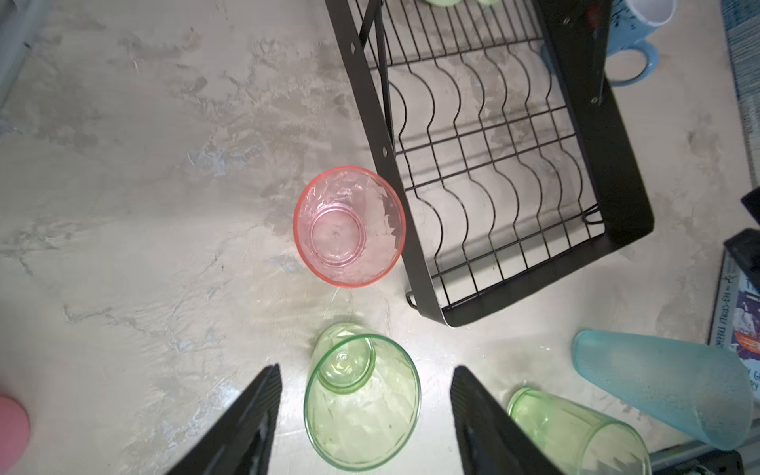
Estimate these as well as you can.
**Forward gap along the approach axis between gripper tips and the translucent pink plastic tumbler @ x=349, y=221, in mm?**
About 196mm.

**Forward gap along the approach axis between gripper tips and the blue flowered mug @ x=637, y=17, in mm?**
About 277mm.

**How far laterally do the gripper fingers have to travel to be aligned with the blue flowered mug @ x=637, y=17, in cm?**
Right 28.1cm.

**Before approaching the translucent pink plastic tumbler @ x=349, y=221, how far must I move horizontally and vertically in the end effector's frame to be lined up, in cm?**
Left 1.9cm, down 3.3cm.

